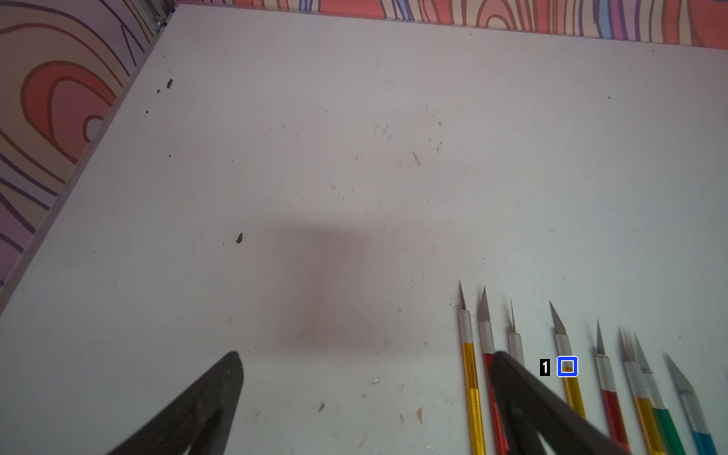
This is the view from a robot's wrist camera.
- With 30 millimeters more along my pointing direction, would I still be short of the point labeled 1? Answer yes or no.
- Yes
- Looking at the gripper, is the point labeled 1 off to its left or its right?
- Easy: right.
